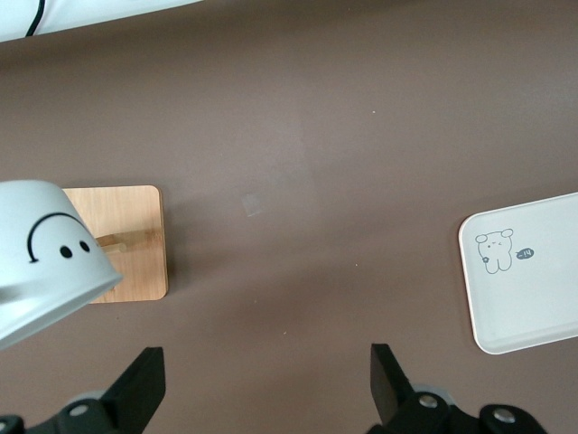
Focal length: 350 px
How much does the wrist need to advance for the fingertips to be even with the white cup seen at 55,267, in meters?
0.072 m from the fingertips.
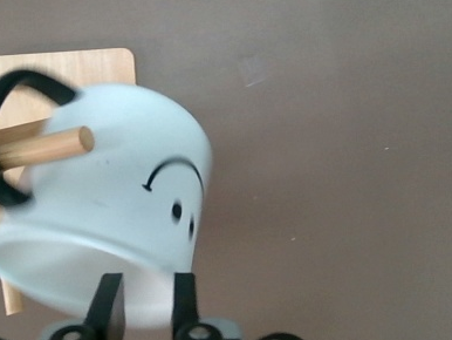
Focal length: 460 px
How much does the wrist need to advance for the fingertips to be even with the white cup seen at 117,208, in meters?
0.026 m from the fingertips.
